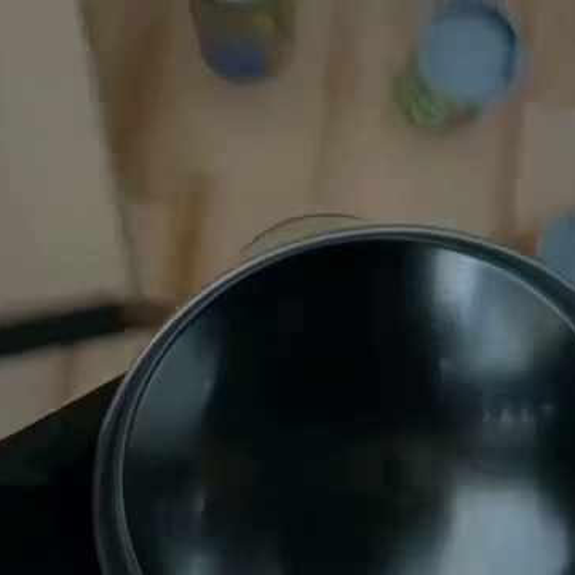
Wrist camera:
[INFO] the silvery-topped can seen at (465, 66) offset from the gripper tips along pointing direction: 9 inches
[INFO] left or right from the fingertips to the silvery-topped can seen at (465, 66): Right
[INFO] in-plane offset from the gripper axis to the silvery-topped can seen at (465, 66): Right: 3 inches, up: 3 inches
